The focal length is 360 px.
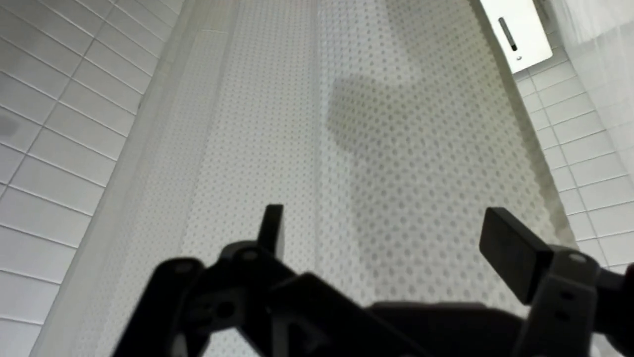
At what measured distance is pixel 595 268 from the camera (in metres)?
0.110

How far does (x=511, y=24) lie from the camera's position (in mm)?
1134

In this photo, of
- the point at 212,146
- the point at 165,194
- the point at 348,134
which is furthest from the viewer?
the point at 165,194

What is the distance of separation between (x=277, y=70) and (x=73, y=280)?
1.382 ft

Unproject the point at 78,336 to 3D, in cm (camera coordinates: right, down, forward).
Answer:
(-29.2, 19.3, 44.4)

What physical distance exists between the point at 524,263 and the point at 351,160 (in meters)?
0.128

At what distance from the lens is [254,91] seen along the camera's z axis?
18.69 inches

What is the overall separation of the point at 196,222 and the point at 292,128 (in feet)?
0.535

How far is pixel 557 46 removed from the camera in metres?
1.196

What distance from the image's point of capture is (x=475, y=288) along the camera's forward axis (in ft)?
0.589

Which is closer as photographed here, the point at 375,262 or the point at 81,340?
the point at 375,262

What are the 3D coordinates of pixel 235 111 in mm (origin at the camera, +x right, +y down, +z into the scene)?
(-103, -83, 452)

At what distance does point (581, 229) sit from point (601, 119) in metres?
0.329

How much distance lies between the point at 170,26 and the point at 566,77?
129.1 cm

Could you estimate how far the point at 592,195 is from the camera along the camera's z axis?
98.0 centimetres

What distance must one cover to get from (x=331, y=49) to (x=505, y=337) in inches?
10.74

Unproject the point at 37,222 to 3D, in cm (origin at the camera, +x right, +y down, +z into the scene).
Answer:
(-56.0, 8.8, 72.8)

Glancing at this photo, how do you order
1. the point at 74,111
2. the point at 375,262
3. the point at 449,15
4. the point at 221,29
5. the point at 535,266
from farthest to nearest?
the point at 74,111, the point at 221,29, the point at 449,15, the point at 375,262, the point at 535,266

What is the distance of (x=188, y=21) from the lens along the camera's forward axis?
76.2 cm

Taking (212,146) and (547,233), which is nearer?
(547,233)

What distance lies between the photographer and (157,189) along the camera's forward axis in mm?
521

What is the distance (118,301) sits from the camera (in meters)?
0.444

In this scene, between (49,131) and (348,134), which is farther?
(49,131)
